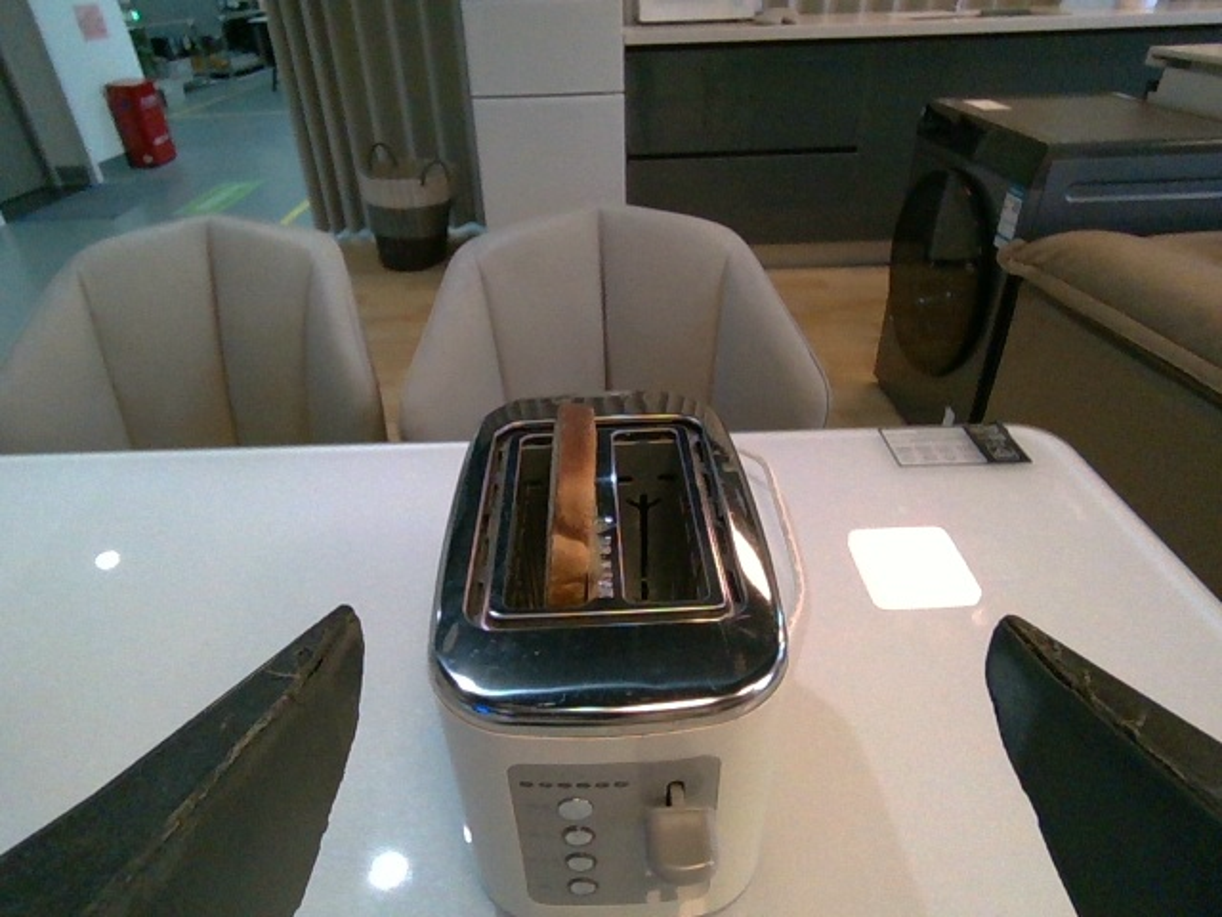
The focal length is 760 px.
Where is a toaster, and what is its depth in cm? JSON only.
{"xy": [613, 763], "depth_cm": 29.0}
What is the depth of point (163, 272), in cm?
93.5
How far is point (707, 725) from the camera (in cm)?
28.7
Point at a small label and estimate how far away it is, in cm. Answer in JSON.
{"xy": [949, 442], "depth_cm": 78.6}
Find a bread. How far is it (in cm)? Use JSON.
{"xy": [569, 505], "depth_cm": 34.3}
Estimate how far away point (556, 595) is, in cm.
34.1
